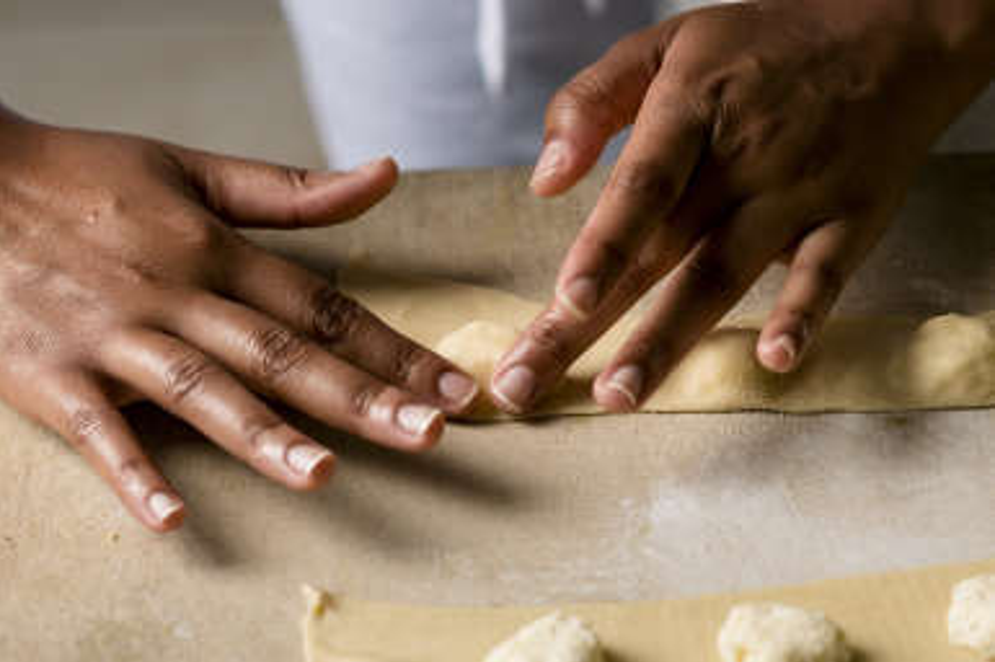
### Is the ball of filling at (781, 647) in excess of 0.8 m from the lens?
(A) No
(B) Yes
A

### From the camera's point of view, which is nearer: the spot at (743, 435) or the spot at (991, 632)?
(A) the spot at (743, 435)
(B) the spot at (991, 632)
B

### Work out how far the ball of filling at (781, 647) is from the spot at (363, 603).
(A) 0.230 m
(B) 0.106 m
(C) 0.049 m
B

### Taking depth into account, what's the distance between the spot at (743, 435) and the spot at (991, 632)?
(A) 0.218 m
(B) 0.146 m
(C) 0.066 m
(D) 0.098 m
D

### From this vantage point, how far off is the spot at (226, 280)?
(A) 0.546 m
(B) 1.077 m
A

